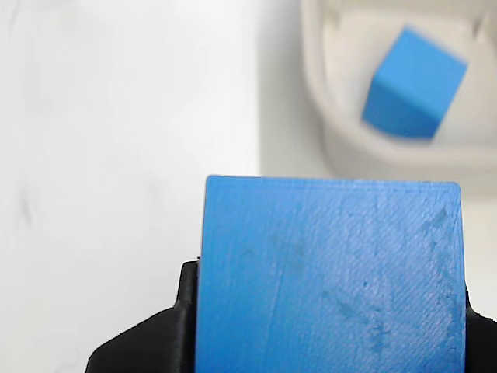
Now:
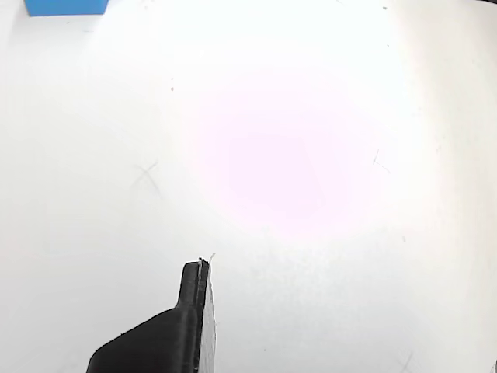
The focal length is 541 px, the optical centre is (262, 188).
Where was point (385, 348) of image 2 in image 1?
out of view
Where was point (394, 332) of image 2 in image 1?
out of view
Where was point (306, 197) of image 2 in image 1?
out of view
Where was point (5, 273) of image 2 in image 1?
out of view
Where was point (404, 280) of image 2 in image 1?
out of view
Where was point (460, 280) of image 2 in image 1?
out of view
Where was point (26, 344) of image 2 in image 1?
out of view
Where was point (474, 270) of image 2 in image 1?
out of view
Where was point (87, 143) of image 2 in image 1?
out of view
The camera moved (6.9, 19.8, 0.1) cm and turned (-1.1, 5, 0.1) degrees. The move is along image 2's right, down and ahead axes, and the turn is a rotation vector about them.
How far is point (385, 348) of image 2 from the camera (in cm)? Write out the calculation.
Match in image 1: out of view, so can't triangulate
Depth ~ 23.1 cm
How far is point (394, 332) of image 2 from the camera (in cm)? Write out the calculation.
Match in image 1: out of view, so can't triangulate
Depth ~ 23.5 cm
